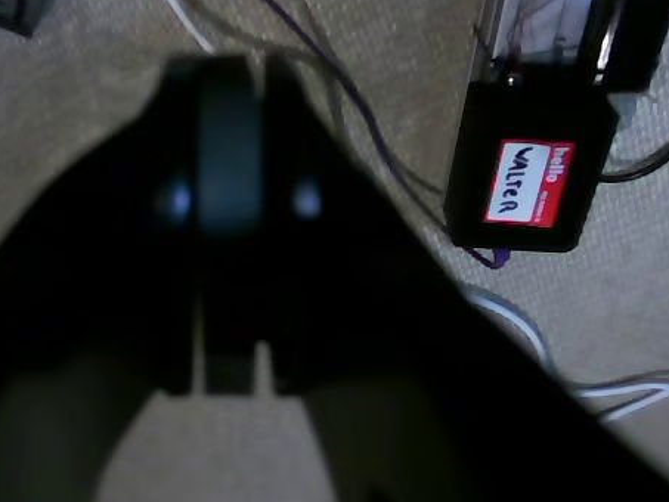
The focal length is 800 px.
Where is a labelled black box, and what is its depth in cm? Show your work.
Pixel: (529, 182)
Endpoints: (455, 151), (598, 180)
Span in the image = √((598 - 455)² + (180 - 151)²) = 146 px
True span ≈ 10.5 cm
Distance from the camera = focal length × true span / span in the image = 800 × 10.5 / 146 = 57.5 cm
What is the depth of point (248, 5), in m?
0.626
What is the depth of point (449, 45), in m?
0.618
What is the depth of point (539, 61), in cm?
57.3
